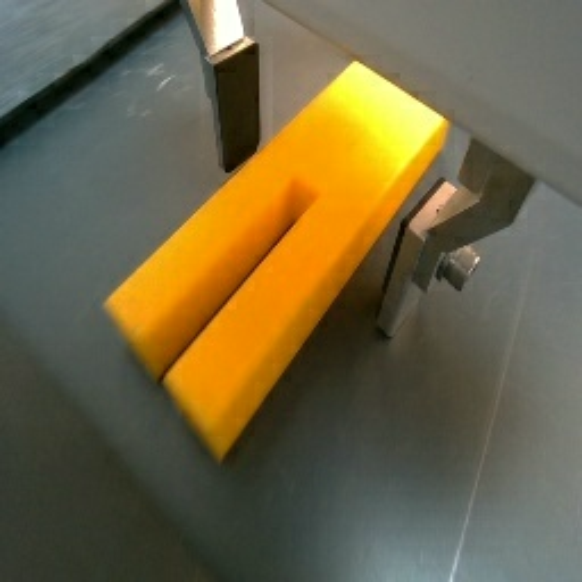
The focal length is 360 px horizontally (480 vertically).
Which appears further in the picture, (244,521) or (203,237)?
(203,237)

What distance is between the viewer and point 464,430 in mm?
113

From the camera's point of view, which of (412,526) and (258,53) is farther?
(258,53)

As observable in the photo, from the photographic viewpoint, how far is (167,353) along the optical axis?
121 millimetres

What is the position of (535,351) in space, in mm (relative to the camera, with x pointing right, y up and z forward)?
(89, -15, 125)

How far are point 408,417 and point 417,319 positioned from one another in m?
0.03

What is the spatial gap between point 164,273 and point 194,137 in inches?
3.51

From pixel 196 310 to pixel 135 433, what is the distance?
0.04 m

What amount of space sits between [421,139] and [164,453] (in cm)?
13.5

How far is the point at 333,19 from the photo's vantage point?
6.8 centimetres

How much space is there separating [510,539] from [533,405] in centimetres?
3.5

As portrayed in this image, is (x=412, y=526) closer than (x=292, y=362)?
Yes

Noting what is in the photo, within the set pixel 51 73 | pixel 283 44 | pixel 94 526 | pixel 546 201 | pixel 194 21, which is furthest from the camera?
pixel 283 44

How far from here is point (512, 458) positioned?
0.357 feet

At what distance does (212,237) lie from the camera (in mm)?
129

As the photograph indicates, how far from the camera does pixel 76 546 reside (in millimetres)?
83

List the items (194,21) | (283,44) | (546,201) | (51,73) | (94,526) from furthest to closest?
(283,44)
(51,73)
(546,201)
(194,21)
(94,526)

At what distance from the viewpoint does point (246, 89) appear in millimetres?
145

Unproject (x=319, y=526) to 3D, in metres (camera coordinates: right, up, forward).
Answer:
(0.010, -0.050, 0.102)

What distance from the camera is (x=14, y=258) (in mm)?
155

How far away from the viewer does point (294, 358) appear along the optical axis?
13.1 cm

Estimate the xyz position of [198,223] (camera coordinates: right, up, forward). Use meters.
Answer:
(-0.032, 0.019, 0.132)

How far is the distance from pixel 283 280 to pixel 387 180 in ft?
0.18
